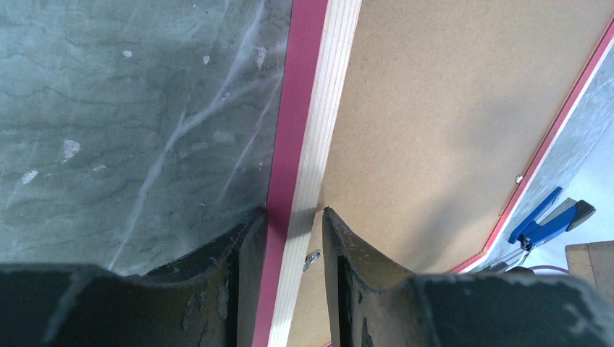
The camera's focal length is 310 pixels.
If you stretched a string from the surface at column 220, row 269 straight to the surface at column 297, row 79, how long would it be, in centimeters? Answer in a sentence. Measured point to point, the surface at column 220, row 269 and the surface at column 297, row 79 are 7.5 cm apart.
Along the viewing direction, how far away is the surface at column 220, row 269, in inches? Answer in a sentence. Along the camera's viewing axis, the surface at column 220, row 269 is 3.0 in out.
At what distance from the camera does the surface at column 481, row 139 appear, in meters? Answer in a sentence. From the lens, the surface at column 481, row 139 is about 0.231 m away.
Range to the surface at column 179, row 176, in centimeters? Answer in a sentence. The range from the camera to the surface at column 179, row 176 is 11.8 cm.
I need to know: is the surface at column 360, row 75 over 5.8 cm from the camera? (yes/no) Yes.
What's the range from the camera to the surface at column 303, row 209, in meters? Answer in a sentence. The camera is separated from the surface at column 303, row 209 by 0.145 m.
